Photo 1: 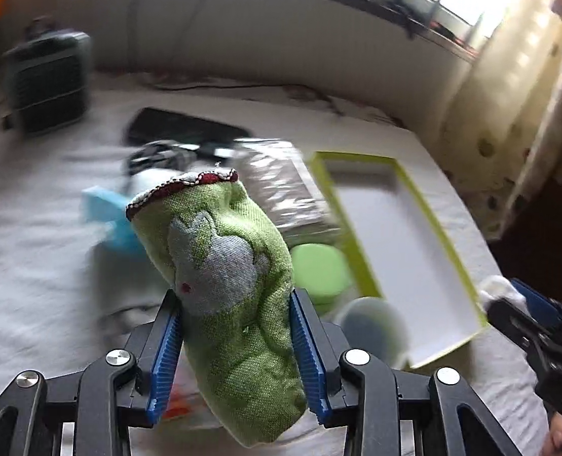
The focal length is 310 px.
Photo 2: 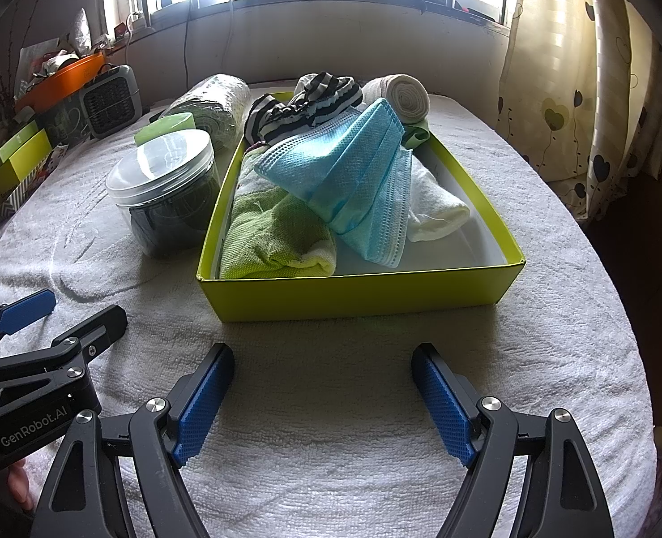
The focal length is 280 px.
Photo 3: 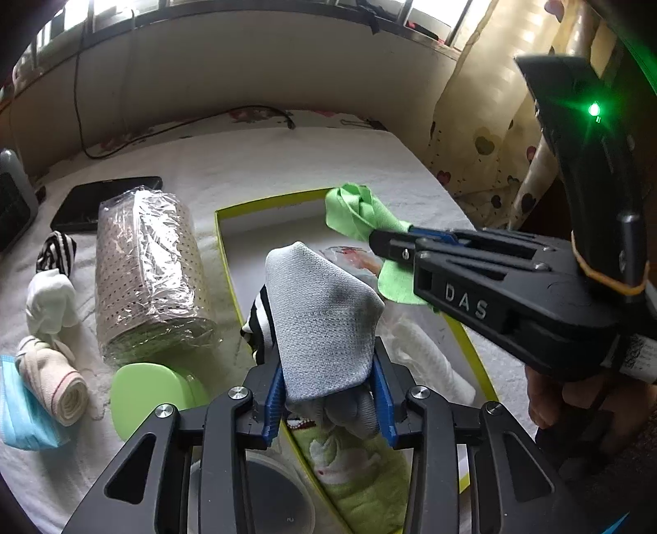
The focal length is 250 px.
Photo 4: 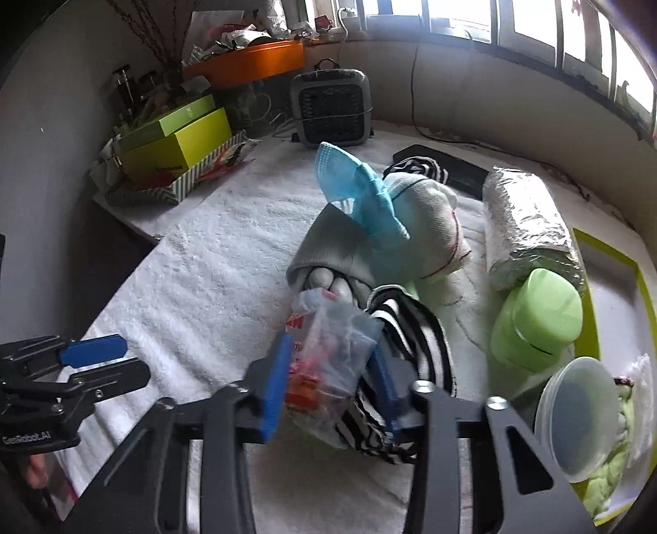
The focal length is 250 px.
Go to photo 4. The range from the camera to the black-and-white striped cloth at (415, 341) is 11.4 centimetres.
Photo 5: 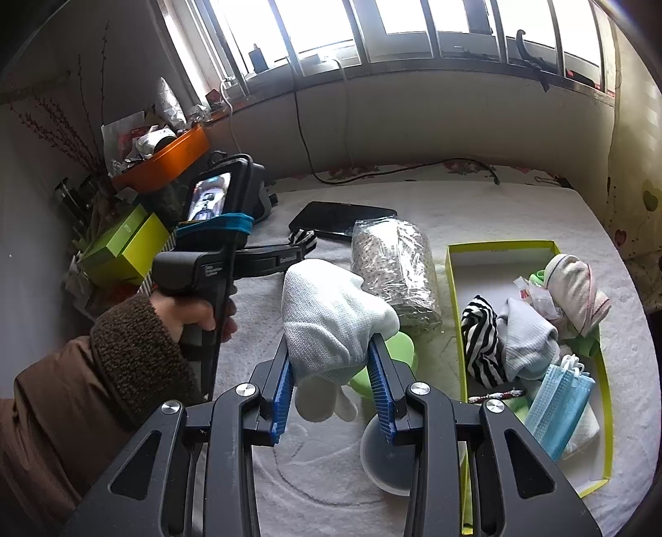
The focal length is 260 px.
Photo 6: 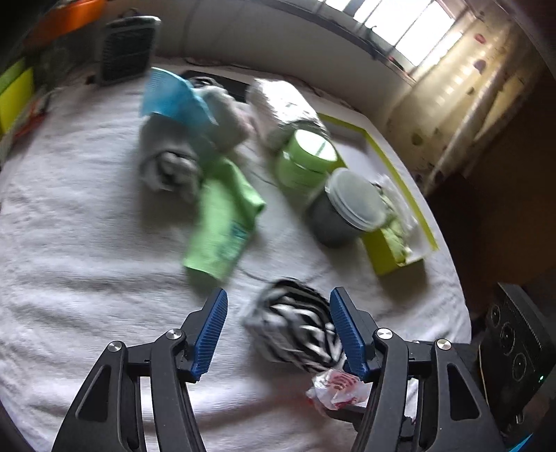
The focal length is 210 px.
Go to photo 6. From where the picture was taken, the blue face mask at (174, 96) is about 14.9 centimetres away.
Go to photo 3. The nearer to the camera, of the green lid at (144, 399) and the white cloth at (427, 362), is the green lid.
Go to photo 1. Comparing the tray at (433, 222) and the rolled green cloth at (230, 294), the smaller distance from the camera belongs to the rolled green cloth.
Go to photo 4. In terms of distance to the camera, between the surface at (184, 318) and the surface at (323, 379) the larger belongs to the surface at (184, 318).
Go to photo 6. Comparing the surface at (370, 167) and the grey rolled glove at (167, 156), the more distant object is the surface at (370, 167).
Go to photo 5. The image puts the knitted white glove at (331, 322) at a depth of 10.4 centimetres.
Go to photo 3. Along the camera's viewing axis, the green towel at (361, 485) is 11.5 centimetres out.
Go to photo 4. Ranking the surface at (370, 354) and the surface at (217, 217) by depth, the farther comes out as the surface at (217, 217).
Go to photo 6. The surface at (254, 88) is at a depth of 25.6 centimetres.
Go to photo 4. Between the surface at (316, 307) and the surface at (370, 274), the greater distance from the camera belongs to the surface at (370, 274).
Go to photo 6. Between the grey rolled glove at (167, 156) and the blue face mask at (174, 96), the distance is 6.5 centimetres.
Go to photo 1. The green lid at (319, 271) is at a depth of 24.4 centimetres.
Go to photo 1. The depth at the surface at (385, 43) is 54.1 centimetres.
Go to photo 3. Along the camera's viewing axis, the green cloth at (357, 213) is 16.5 centimetres out.
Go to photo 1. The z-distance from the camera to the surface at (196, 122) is 39.3 centimetres.
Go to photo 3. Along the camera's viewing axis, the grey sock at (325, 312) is 9.2 centimetres out.
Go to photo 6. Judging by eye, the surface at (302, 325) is 13.8 centimetres from the camera.
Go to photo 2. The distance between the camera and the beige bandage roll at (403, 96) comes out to 19.1 centimetres.
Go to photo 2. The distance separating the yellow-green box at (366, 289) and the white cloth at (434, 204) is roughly 7.7 centimetres.
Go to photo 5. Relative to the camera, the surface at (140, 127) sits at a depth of 42.7 centimetres.
